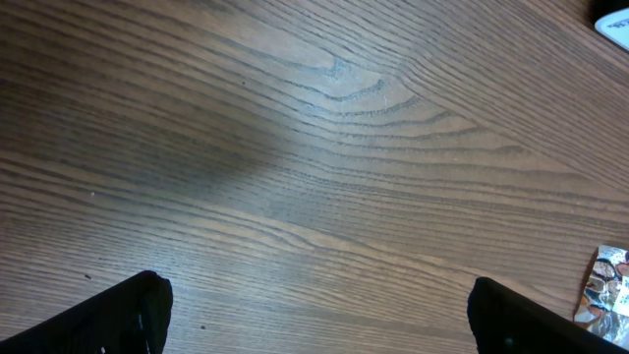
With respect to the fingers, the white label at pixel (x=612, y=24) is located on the right.
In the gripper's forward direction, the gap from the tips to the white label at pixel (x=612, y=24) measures eight inches.
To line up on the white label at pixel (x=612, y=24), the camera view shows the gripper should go up.
